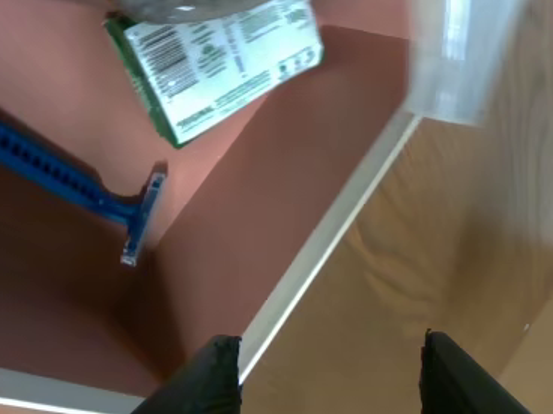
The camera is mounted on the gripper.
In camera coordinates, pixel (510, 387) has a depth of seventy-four centimetres.
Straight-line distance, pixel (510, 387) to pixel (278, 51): seventy-two centimetres.
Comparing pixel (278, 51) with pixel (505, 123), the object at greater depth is pixel (505, 123).
